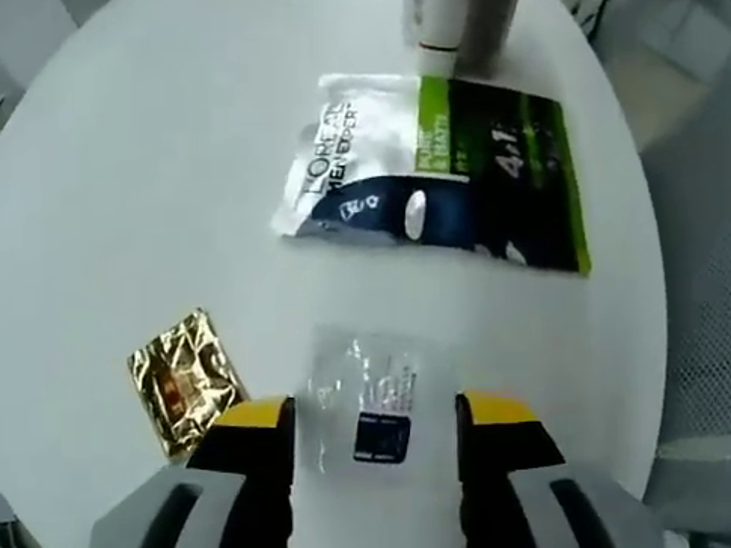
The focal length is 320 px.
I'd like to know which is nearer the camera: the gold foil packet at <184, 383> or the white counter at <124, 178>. The gold foil packet
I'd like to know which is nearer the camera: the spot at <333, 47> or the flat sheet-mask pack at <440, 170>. The flat sheet-mask pack at <440, 170>
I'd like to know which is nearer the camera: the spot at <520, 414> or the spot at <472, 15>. The spot at <520, 414>
